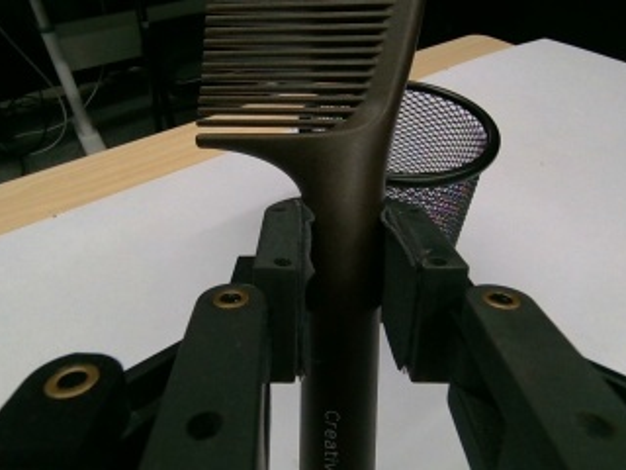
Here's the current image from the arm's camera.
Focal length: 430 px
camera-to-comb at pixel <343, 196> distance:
10 centimetres.
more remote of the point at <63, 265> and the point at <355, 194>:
The point at <63, 265>.
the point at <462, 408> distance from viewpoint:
7 centimetres.
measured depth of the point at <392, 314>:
9 centimetres.
